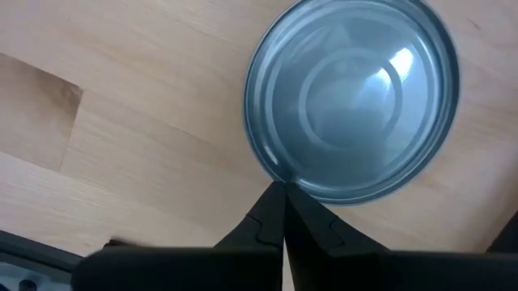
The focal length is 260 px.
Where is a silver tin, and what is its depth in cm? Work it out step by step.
Position in the image: (352, 97)
Edge pixels: (244, 102), (456, 102)
Apparent size = 456 − 244 = 212 px
Physical size ≈ 10.1 cm
Distance = focal length × physical size ÷ apparent size = 260 × 10.1 ÷ 212 = 12.4 cm
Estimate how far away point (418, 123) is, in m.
0.125
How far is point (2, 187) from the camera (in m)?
0.131
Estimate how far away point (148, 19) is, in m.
0.114
